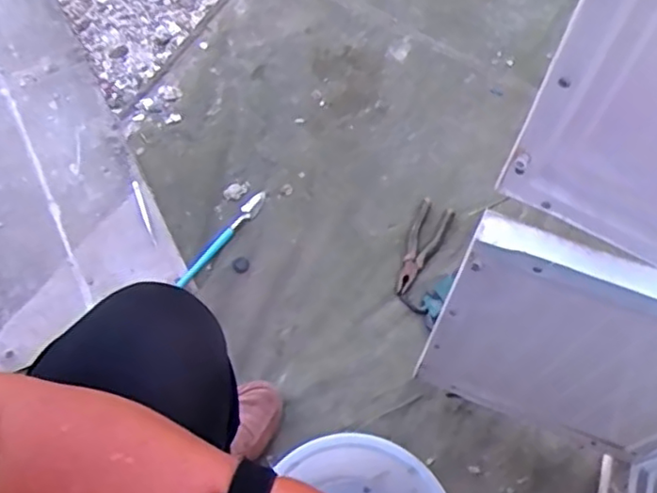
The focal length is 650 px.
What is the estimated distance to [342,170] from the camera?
1.097m

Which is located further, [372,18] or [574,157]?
[372,18]

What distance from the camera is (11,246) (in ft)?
3.349

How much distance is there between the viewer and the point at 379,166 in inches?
43.12

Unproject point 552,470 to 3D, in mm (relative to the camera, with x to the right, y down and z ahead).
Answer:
(305, 305, 883)

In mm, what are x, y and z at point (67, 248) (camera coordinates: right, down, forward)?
(-416, 4, 1033)

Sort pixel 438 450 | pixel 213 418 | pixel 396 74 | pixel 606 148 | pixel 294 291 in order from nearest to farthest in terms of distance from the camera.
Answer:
pixel 606 148
pixel 213 418
pixel 438 450
pixel 294 291
pixel 396 74

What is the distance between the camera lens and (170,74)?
121.7cm

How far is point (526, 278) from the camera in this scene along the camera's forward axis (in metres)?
0.541

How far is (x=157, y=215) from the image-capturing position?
104.5 cm

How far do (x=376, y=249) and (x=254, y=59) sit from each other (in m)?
0.450

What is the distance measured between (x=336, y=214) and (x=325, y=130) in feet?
0.572

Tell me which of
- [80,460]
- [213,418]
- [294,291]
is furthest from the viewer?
[294,291]

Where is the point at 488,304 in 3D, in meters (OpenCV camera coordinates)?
(0.153, 0.056, 0.624)

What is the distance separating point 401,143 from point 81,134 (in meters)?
0.561

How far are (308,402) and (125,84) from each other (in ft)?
2.314

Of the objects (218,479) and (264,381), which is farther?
(264,381)

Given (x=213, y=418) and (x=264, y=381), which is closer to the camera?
(x=213, y=418)

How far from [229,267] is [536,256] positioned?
0.596m

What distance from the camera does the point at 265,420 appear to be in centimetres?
87.2

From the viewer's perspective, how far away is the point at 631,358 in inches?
23.72

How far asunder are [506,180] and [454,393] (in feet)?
1.587

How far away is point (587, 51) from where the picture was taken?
382mm
